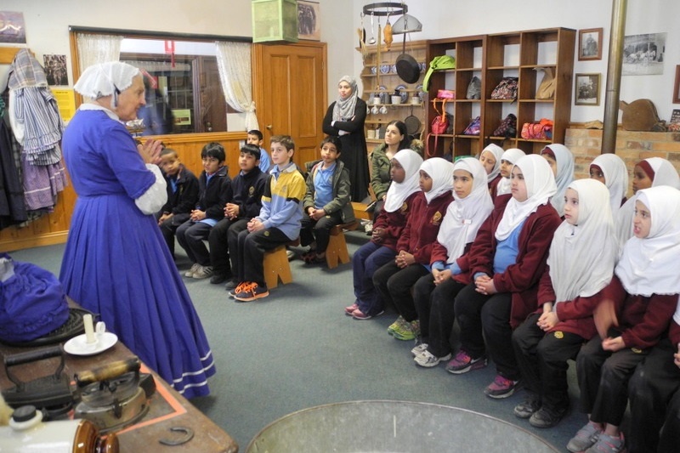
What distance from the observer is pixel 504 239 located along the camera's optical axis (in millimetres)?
2902

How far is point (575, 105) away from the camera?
5930 mm

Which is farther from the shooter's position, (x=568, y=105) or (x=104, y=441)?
(x=568, y=105)

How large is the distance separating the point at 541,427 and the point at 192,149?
5.20 metres

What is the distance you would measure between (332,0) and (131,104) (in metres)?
5.92

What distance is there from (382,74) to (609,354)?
592cm

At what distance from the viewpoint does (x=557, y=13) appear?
595 centimetres

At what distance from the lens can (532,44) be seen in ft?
20.1

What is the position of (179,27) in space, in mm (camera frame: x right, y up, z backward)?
(-1746, 2167, -6602)

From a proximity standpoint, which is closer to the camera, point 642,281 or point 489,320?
point 642,281

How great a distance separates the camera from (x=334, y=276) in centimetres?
477

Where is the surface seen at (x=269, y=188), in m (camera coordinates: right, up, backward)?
(-0.52, 0.28, -4.46)

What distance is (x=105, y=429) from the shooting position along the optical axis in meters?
1.19

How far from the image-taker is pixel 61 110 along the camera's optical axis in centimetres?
582

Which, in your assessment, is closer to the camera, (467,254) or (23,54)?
(467,254)

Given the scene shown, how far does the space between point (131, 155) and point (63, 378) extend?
3.88ft

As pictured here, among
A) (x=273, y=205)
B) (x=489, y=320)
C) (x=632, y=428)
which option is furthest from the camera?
(x=273, y=205)

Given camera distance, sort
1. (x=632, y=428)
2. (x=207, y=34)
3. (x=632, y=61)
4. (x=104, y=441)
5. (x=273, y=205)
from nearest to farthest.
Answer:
(x=104, y=441) < (x=632, y=428) < (x=273, y=205) < (x=632, y=61) < (x=207, y=34)

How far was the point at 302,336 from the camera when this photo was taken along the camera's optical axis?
3.58 m

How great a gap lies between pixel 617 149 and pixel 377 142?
3205 millimetres

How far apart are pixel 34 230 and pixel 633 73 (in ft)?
18.8

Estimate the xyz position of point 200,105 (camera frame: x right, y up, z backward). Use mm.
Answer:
(-1610, 1390, -6977)

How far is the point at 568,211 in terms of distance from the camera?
2.51 m
